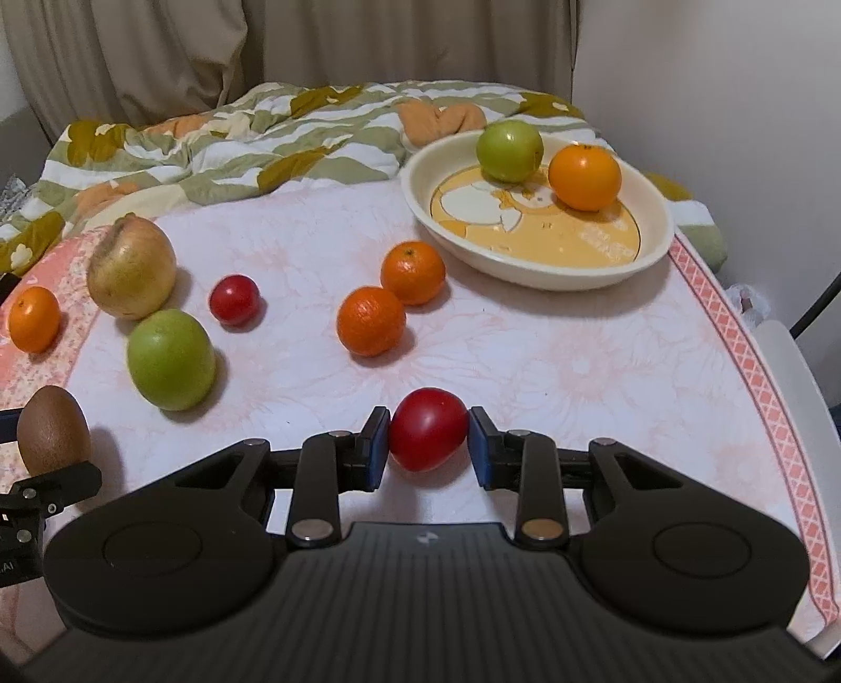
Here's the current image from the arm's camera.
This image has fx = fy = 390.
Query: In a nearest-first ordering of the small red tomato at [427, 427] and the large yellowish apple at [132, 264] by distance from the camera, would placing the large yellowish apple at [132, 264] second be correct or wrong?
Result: correct
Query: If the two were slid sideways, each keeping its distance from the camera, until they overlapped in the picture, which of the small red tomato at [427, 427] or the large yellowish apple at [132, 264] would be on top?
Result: the small red tomato
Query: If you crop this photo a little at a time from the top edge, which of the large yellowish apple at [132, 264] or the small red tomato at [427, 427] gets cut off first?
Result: the large yellowish apple
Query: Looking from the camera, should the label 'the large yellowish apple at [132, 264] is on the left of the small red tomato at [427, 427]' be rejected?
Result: no
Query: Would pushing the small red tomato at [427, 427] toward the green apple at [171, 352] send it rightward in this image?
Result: no
